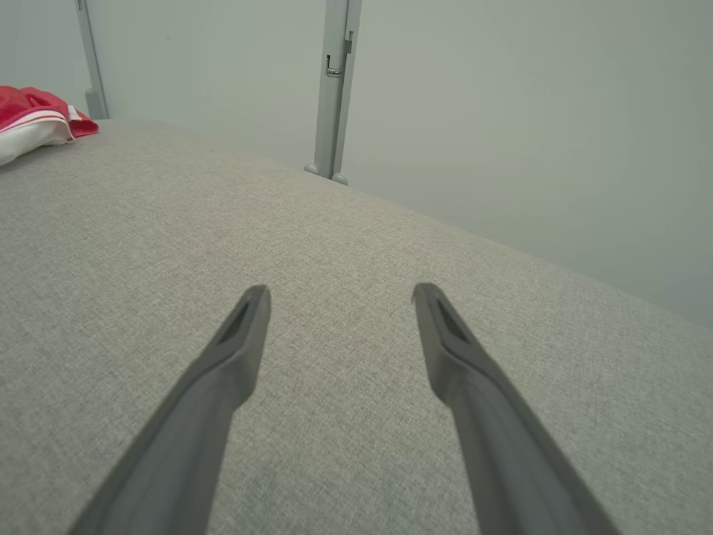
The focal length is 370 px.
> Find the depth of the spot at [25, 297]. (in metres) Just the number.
0.184
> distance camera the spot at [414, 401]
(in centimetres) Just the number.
16.8
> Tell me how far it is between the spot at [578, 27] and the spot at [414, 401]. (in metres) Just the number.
0.521
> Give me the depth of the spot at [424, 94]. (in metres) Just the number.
0.595
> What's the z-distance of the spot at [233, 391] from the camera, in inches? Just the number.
3.0
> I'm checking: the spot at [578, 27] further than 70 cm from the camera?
nope
